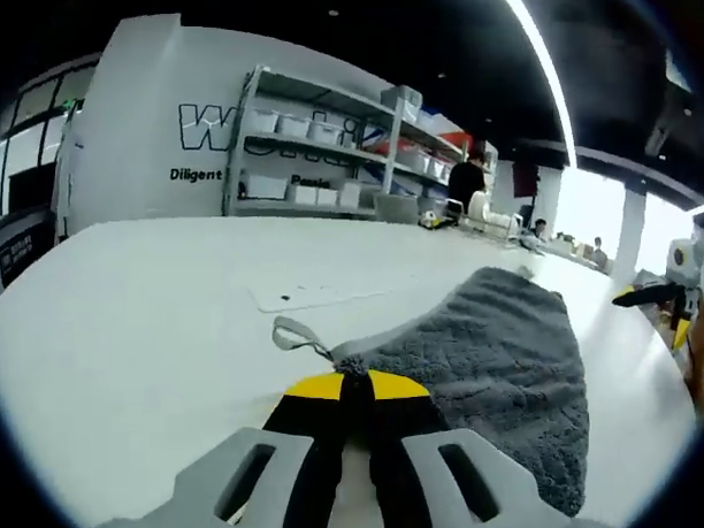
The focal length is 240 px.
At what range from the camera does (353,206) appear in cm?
253.8

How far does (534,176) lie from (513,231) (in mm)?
1077

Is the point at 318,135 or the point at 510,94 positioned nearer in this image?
the point at 318,135

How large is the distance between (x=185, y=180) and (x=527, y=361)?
247.4 cm

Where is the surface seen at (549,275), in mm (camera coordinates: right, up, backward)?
(634, -37, -595)

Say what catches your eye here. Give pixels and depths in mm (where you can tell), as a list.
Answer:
- white table [131, 323]
- folded grey towel [499, 358]: 148 mm

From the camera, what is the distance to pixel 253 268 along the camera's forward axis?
0.319m

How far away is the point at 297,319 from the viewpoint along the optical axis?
21.6 centimetres

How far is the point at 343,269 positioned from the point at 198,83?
2489 millimetres

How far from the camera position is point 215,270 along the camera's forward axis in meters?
0.291

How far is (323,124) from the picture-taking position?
79.01 inches

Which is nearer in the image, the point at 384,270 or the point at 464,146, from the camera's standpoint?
the point at 384,270

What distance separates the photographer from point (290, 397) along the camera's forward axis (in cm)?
8.1

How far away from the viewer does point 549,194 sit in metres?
4.085

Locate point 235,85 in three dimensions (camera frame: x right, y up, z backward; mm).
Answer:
(-1149, 1747, -1709)

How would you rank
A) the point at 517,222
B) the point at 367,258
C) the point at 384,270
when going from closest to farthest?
the point at 384,270
the point at 367,258
the point at 517,222

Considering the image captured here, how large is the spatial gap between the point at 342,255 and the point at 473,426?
37.7 cm

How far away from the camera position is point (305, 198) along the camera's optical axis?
2215 millimetres
